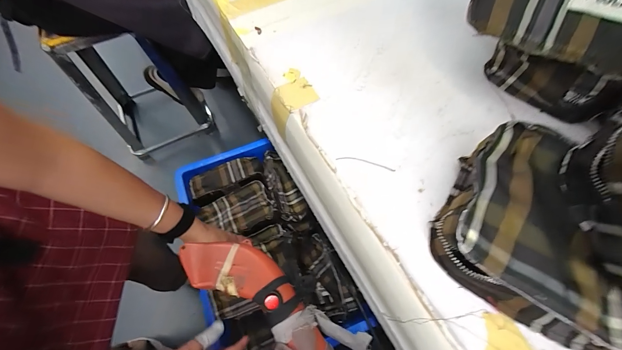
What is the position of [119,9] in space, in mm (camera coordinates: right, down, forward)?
(-518, -449, 735)

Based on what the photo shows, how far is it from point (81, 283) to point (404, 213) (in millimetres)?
559

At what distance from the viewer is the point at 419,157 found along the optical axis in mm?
279

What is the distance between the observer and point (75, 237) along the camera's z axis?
0.455m

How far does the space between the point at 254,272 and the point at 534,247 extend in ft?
0.840

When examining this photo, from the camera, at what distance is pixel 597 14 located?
0.750 ft

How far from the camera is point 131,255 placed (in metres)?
0.532

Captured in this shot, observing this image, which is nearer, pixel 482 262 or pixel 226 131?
pixel 482 262

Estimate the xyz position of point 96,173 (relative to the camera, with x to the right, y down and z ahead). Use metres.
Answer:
(-0.259, -0.002, 0.328)

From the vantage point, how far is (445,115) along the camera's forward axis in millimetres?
304

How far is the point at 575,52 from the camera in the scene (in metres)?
0.234

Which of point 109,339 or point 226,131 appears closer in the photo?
point 109,339

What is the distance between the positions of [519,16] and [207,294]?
0.634 m

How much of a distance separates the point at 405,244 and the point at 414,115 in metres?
0.147

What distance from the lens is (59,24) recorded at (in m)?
0.764

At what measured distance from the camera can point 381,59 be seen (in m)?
0.341

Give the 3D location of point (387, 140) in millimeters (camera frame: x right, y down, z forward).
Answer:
(81, -36, 286)

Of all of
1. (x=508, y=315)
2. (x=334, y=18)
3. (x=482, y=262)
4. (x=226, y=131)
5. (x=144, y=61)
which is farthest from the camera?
(x=226, y=131)

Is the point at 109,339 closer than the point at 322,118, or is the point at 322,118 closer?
the point at 322,118

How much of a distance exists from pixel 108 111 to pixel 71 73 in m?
0.174

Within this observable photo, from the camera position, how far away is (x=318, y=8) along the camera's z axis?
0.390 m

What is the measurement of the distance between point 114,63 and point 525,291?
1524 mm

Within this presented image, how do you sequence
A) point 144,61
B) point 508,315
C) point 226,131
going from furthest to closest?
1. point 226,131
2. point 144,61
3. point 508,315
